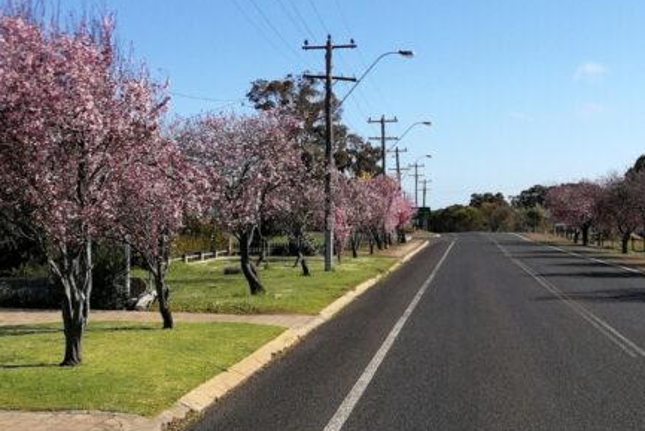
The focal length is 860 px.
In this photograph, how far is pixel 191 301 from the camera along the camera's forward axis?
21.3 m

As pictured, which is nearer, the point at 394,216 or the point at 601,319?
the point at 601,319

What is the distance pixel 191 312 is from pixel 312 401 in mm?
10036

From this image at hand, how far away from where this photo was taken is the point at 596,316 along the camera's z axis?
18.4m

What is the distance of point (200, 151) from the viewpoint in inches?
968

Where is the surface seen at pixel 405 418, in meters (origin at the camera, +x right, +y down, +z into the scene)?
(0.85, 2.05, 8.87)

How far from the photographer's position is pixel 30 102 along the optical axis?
9959 millimetres

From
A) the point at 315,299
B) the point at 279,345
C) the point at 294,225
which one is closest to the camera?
the point at 279,345

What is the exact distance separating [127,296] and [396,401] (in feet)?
40.5

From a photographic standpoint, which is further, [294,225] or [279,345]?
[294,225]

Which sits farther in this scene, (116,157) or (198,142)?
(198,142)

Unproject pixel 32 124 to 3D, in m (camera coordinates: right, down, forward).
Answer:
(-3.30, -1.04, 9.87)

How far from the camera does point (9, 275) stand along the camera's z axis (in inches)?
1026

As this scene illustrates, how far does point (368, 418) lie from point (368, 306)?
43.3 feet

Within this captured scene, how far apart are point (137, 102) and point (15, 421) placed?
178 inches

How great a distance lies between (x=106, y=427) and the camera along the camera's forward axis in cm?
836

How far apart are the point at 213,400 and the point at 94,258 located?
12266 mm

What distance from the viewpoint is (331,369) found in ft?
39.9

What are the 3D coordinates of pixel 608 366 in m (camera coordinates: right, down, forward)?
(3.95, 2.07, 11.88)

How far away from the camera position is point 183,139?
25359 mm

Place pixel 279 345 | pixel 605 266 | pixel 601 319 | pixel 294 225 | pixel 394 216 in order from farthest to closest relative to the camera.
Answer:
pixel 394 216
pixel 605 266
pixel 294 225
pixel 601 319
pixel 279 345

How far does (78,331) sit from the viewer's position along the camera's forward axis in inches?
452

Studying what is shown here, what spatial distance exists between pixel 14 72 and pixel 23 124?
24.3 inches
